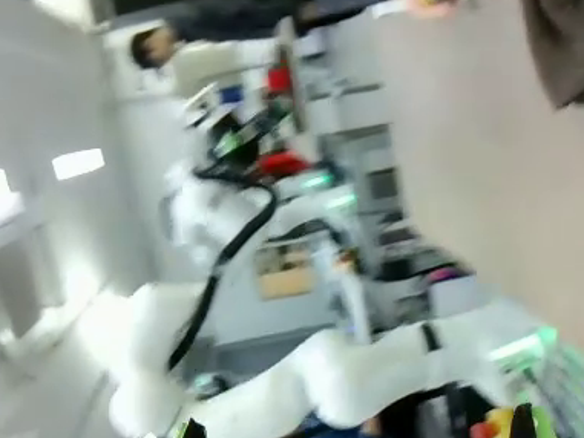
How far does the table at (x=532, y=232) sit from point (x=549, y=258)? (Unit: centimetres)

around 3.7 centimetres

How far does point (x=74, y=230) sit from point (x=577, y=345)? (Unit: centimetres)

around 395.8 centimetres

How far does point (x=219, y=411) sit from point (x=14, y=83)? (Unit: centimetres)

around 344.7 centimetres

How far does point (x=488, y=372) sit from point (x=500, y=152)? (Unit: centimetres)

around 43.8 centimetres

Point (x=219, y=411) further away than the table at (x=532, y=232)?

yes

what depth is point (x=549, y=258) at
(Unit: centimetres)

around 51.2 centimetres

